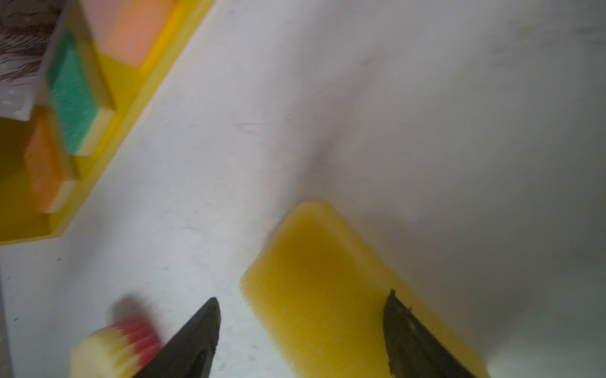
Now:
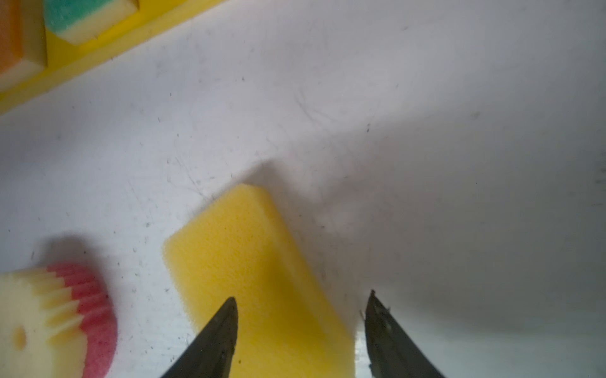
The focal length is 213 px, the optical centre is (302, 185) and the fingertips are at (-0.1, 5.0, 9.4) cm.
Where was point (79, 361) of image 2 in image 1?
out of view
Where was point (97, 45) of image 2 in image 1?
[102, 149]
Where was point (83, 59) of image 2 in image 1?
[97, 163]
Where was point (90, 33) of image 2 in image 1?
[94, 143]
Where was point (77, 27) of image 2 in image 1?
[85, 143]
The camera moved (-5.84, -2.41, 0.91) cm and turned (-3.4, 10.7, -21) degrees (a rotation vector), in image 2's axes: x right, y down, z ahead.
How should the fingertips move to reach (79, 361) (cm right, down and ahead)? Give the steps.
In image 1: out of view, so can't triangulate
Depth by eye ≈ 14.2 cm
Right of the camera ≈ -14.9 cm
Down from the camera ≈ 11.0 cm
From the fingertips = (right, down, depth) − fingertips = (-14.9, 11.0, 14.2) − (-0.1, 5.0, 9.4) = (-14.8, 6.0, 4.8) cm
Between the fingers? no
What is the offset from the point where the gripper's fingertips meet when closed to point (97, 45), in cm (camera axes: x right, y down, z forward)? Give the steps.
In image 1: (102, 149)
Lens distortion: small
Corrected for the turn = (102, 149) rotated by (3.4, -10.7, 21) degrees = (43, 30)
Disparity in x = 43 − 97 = -54 px
Pixels from centre = 43 − 302 = -259 px
Depth = (focal length × move right − pixels from centre × move ahead) ÷ disparity = (213 × (-5.84) − (-259) × 0.91) ÷ (-54) = (-1243.92 − (-235.69)) ÷ (-54) = -1008.23 ÷ (-54) = 18.7 cm
Right of the camera ≈ -18.1 cm
Down from the camera ≈ -11.6 cm
From the fingertips = (right, down, depth) − fingertips = (-18.1, -11.6, 18.7) − (-0.1, 5.0, 9.4) = (-18.0, -16.6, 9.3) cm
Between the fingers? no
